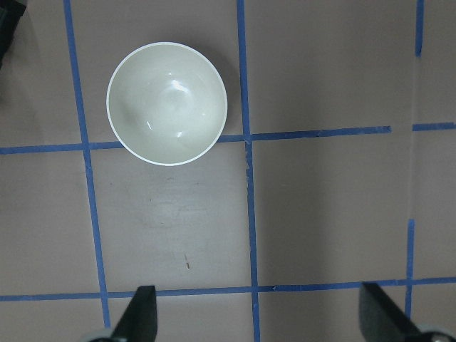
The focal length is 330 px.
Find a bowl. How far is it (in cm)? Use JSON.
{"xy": [167, 104], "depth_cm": 47.5}
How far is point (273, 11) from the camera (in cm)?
45.5
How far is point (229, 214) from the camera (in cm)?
50.4
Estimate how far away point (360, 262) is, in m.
0.512
